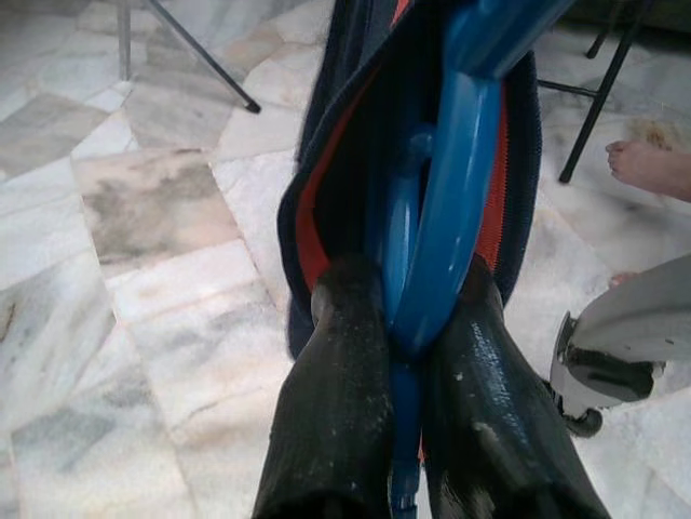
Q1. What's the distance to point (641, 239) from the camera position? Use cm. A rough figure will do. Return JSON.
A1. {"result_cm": 91}

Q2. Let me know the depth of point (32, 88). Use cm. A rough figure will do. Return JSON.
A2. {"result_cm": 121}

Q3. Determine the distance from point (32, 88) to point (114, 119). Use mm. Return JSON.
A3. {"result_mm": 307}

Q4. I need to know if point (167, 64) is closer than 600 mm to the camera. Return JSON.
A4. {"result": false}

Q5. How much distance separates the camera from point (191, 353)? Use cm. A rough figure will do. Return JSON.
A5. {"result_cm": 84}

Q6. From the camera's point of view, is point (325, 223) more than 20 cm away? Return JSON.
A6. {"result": false}

